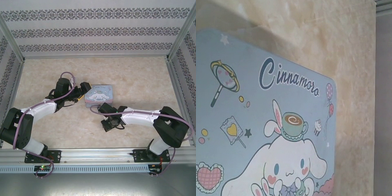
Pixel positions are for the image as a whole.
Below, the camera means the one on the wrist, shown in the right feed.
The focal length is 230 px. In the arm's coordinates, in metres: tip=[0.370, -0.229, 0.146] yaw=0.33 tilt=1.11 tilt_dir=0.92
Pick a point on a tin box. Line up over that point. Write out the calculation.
Tin box: pixel (234, 142)
Spot straight below the gripper: (213, 176)
Error right in the picture: about 0.013 m
Error up in the picture: about 0.018 m
Picture right, in the arm's axes = (cos(yaw), sin(yaw)) = (cos(0.33), sin(0.33)) = (0.946, 0.324)
Picture up, in the arm's axes = (-sin(yaw), cos(yaw)) = (-0.324, 0.946)
Move = error right * picture right + error up * picture up = 0.013 * (0.946, 0.324) + 0.018 * (-0.324, 0.946) = (0.006, 0.021) m
Goal = tip + move = (0.370, -0.229) + (0.006, 0.021) = (0.376, -0.208) m
Distance to move = sqrt(0.006^2 + 0.021^2) = 0.022 m
Lined up before moving (within 0.02 m)? 0.022 >= 0.02, so no
